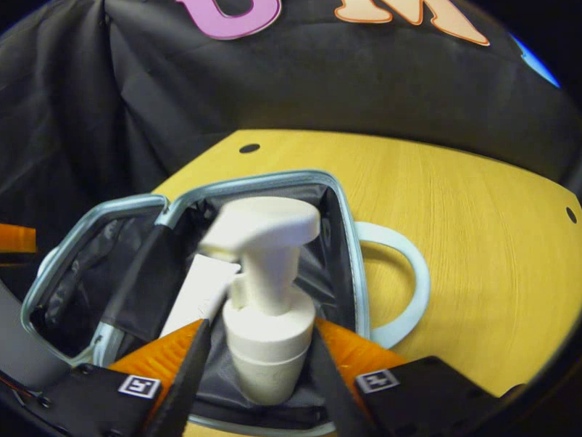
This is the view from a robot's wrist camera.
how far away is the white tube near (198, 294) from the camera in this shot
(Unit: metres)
0.223 m
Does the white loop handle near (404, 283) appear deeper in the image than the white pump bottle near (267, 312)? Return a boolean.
True
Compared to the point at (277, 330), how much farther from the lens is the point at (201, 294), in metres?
0.127 m
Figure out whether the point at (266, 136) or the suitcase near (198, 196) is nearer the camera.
The suitcase near (198, 196)
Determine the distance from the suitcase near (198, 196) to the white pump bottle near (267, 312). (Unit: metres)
0.253 m
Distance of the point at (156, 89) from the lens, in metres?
0.524 m
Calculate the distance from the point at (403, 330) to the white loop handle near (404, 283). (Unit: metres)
0.082 m
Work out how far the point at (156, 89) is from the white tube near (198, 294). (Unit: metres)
0.703 m
